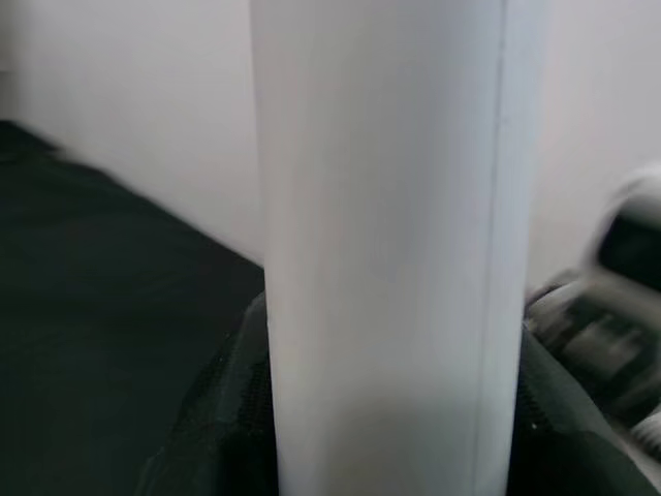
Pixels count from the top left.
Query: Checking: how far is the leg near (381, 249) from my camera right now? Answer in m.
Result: 0.057
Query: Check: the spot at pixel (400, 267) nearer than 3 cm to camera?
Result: nope
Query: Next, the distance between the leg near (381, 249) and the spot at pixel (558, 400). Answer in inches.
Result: 1.4
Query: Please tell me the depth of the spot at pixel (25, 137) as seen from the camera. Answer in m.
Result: 0.735
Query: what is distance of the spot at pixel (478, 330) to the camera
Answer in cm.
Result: 5.8
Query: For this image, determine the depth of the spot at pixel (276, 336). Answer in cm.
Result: 6.2
